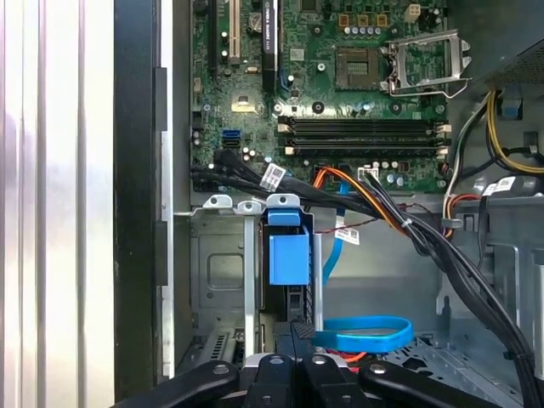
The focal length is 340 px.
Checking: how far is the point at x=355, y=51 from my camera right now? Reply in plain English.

It's 12.6 inches away.

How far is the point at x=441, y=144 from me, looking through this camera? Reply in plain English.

12.1 inches or so.

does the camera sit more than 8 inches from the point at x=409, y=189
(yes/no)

Yes

